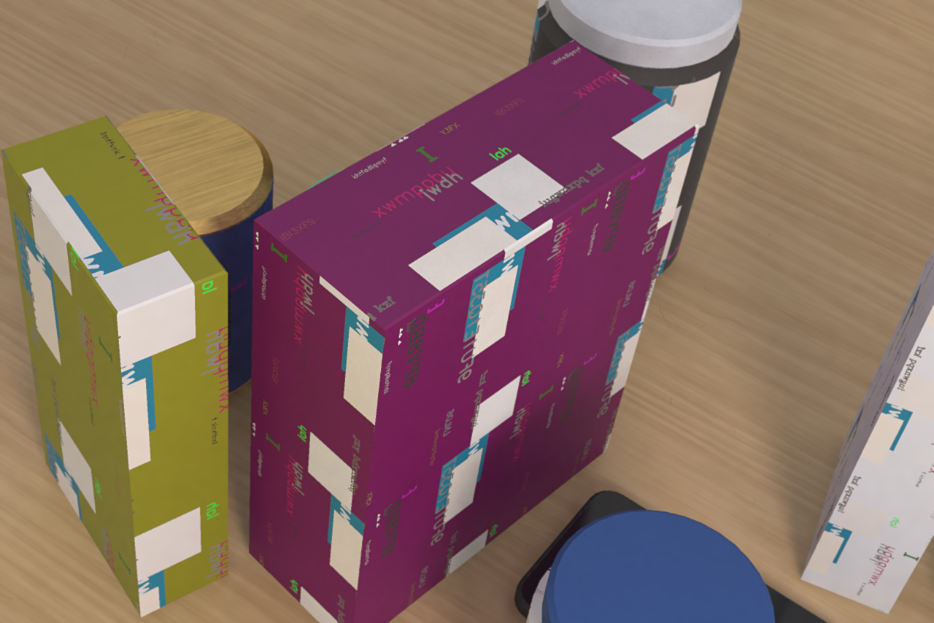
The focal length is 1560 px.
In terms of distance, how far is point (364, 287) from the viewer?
47.6 cm

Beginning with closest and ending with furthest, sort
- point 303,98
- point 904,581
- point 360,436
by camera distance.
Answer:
point 360,436, point 904,581, point 303,98

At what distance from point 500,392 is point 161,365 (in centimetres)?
12.3

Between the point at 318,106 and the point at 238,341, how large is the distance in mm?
204

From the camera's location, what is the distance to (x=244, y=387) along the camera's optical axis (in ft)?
2.253

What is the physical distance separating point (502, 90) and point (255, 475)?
0.171m

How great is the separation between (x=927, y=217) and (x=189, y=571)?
1.421ft

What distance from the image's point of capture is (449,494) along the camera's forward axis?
0.580 meters

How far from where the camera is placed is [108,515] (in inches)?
23.05

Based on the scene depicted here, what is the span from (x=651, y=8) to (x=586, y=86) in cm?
11.7

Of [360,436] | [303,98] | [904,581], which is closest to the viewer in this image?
[360,436]

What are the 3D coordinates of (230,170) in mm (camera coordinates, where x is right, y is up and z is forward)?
(-94, 56, 619)

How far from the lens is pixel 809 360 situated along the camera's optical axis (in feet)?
2.414

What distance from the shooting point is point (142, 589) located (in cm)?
59.0

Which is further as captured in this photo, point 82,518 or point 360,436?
point 82,518

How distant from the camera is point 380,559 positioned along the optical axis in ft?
1.867

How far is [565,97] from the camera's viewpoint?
1.802 ft

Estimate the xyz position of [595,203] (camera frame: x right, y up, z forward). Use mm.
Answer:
(43, 36, 522)

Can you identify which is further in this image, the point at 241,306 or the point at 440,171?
the point at 241,306

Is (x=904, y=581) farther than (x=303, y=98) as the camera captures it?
No

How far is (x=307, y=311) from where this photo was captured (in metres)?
0.495

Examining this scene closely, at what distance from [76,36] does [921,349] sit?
0.498 meters

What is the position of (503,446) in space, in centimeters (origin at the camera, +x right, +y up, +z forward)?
(1.4, -5.1, 59.2)
